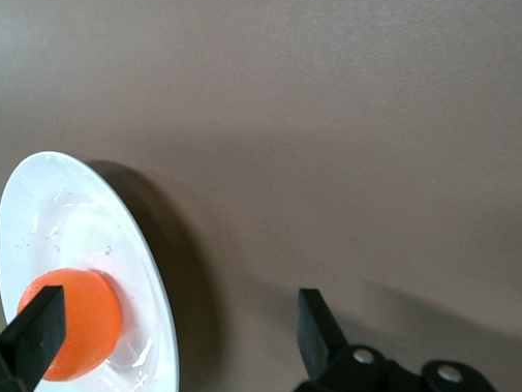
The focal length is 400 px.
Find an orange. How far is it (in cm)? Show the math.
Location: (92, 309)
Edges: (54, 271), (92, 368)
Size in the image = √((92 − 54)² + (368 − 271)²) = 104 px
Real size ≈ 6.9 cm
Distance = focal length × real size / size in the image = 400 × 6.9 / 104 = 26.5 cm
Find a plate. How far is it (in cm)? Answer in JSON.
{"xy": [62, 217], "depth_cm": 31.7}
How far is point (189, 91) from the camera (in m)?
0.240
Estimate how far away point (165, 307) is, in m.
0.210
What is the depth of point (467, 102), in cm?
15.2
